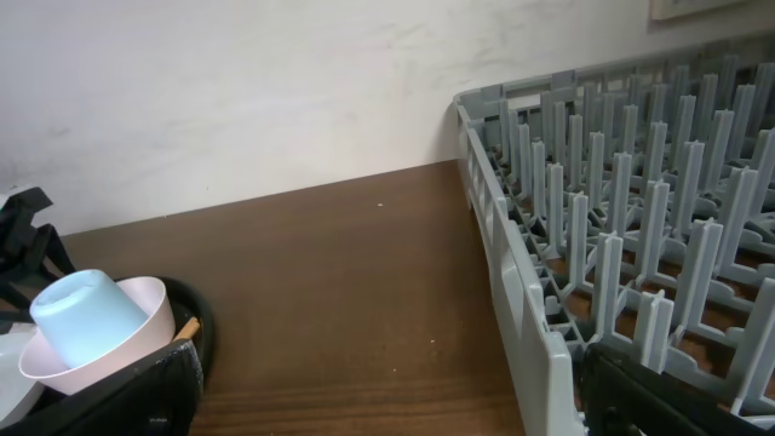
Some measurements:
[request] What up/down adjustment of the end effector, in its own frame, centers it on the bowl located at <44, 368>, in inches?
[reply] 7.0 in down
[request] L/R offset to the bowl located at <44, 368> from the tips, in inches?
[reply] 11.2 in left
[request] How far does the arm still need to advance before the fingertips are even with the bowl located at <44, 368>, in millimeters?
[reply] about 168 mm
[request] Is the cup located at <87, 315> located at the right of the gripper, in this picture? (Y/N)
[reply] N
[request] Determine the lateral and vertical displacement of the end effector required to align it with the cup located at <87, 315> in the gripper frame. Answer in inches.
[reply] 9.8 in left, 5.4 in down
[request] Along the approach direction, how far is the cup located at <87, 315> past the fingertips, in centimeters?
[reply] about 18.7 cm
